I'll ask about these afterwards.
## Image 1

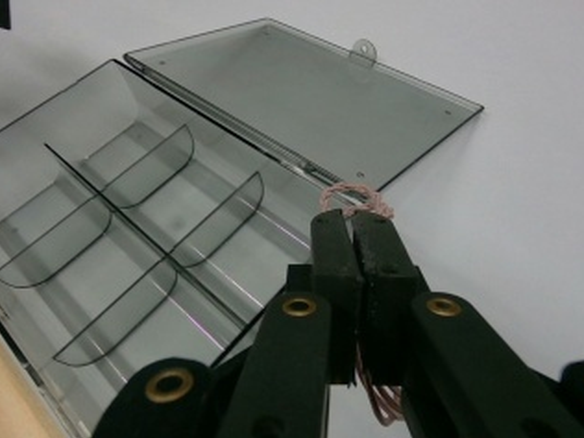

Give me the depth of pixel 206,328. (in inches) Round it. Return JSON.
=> {"answer_in": 7}
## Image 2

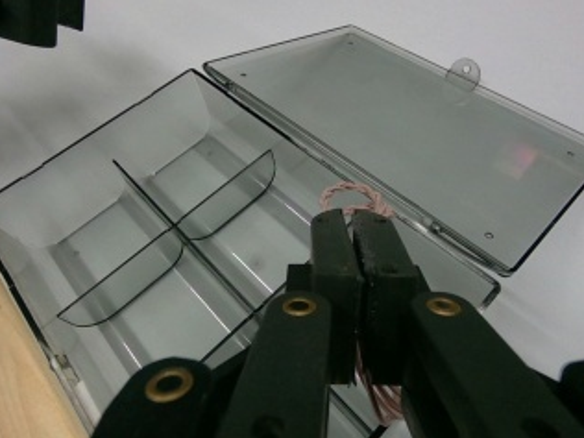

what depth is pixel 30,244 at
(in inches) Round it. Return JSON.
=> {"answer_in": 8}
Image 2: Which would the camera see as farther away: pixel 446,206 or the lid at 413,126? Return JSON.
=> {"answer": "lid at 413,126"}
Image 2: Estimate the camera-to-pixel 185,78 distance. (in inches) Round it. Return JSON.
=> {"answer_in": 8}
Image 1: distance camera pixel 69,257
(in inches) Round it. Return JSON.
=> {"answer_in": 9}
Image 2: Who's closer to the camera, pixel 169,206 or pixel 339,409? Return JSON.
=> {"answer": "pixel 339,409"}
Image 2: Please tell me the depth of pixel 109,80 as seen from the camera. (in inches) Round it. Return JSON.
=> {"answer_in": 12}
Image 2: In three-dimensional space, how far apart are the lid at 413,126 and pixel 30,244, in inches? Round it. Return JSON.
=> {"answer_in": 8}
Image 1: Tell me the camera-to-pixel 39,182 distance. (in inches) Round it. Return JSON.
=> {"answer_in": 10}
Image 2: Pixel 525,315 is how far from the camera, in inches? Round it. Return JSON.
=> {"answer_in": 6}
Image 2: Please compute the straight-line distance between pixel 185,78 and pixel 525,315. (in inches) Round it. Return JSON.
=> {"answer_in": 8}
